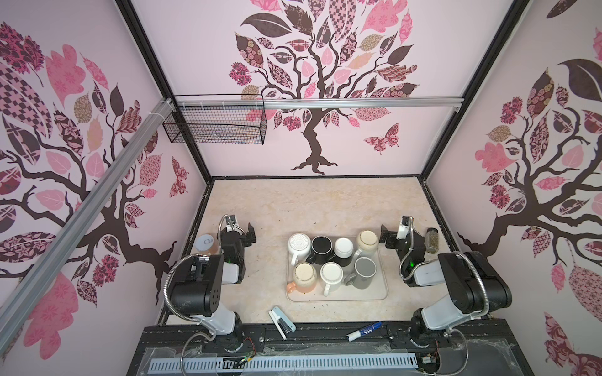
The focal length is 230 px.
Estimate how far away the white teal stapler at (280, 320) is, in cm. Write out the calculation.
Actual span ~ 10.0 cm
Opposite edges: (271, 308), (290, 333)
Apparent span = sqrt((290 - 271)**2 + (333 - 308)**2) = 31 px
Distance = focal length * actual span / apparent span = 230 * 10.0 / 31 = 74.2 cm
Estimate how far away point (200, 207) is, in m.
1.171
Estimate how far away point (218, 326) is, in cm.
57.7
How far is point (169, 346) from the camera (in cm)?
74.1
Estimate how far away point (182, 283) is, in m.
0.474
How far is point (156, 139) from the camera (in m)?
0.853
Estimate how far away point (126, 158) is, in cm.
67.3
